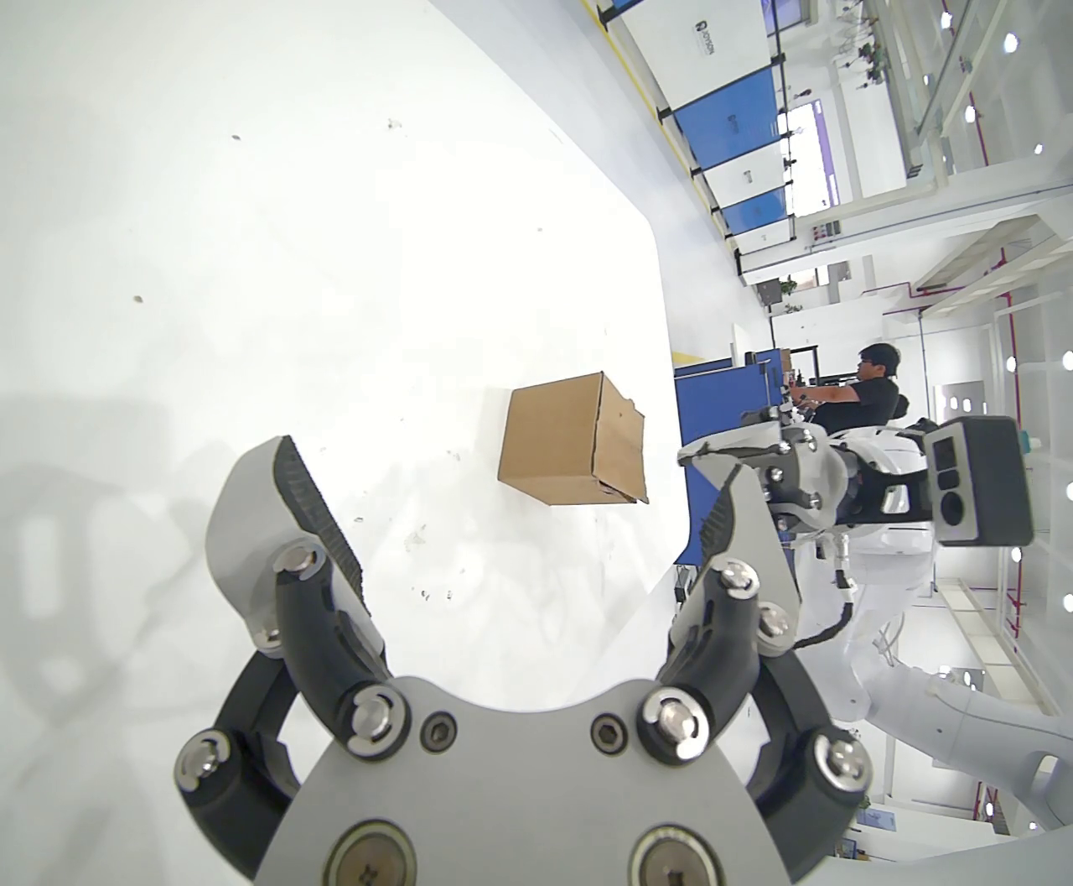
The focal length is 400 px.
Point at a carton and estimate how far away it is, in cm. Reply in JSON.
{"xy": [553, 450], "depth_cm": 28.8}
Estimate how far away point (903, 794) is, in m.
4.217
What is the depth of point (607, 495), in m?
0.305
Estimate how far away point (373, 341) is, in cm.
22.8
